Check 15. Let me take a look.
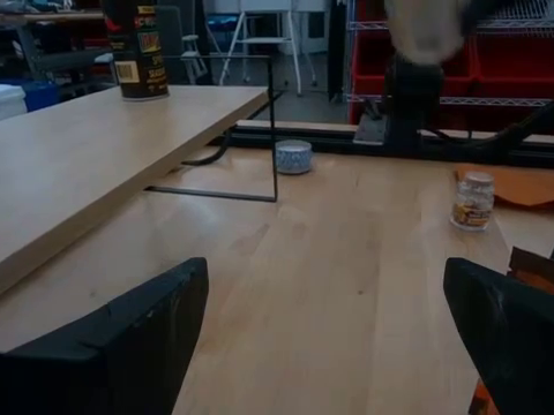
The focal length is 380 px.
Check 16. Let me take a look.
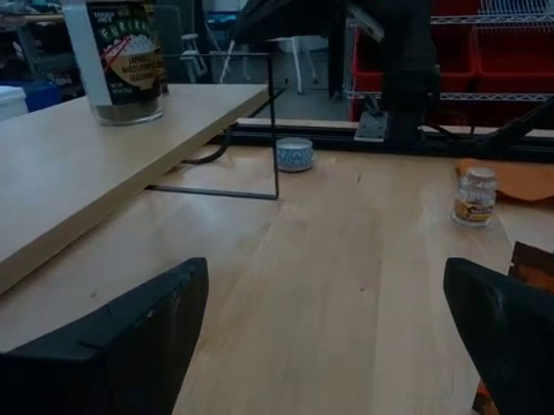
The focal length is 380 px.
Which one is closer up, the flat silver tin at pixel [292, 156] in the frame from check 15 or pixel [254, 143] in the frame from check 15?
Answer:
the flat silver tin at pixel [292, 156] in the frame from check 15
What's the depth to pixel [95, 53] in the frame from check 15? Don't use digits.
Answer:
three hundred five centimetres
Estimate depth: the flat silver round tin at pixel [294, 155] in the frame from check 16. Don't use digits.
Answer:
fifty-seven centimetres
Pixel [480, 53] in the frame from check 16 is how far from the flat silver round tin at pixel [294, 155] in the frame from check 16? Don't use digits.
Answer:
one hundred sixty-five centimetres
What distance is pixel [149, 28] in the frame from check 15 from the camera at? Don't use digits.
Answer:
thirty-eight centimetres
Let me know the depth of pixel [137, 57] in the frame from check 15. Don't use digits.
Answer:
thirty-eight centimetres
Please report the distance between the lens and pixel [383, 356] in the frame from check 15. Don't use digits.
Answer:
twenty-seven centimetres
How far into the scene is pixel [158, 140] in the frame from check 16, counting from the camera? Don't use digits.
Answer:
twenty-seven centimetres
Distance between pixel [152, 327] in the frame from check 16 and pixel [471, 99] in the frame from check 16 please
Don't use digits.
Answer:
one hundred ninety-seven centimetres
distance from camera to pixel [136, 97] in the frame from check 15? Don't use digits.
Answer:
forty centimetres
